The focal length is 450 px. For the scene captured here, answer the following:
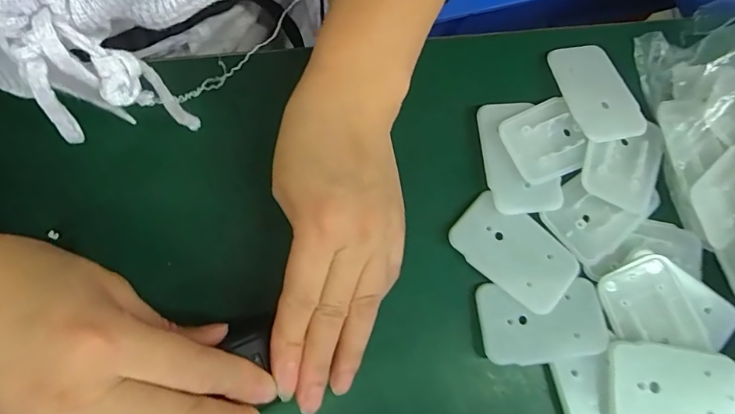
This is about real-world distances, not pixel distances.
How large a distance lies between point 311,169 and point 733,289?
23.7cm

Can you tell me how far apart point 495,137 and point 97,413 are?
230 mm

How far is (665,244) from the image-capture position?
0.844 feet

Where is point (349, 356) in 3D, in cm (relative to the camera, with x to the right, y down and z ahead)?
(-0.9, 7.5, 22.7)

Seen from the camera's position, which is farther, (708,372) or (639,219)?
(639,219)

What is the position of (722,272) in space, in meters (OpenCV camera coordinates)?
(0.198, 0.036, 0.251)

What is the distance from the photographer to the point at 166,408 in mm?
165

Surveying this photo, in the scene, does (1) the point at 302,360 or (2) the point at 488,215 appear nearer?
(1) the point at 302,360

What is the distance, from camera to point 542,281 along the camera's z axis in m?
0.25

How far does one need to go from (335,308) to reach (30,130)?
220mm

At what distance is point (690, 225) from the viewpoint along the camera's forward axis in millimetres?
257

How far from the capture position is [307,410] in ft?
0.72

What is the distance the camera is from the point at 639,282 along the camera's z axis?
0.811ft

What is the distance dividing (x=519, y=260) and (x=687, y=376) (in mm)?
99

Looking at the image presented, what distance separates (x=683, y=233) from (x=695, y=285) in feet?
0.11

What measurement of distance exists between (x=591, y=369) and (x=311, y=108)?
0.20 metres

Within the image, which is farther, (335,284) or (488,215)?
(488,215)

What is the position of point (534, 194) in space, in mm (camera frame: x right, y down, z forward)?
(95, -7, 258)

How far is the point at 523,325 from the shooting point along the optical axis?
242 mm

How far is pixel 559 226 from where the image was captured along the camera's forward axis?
0.26 meters

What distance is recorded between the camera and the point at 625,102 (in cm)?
27.3
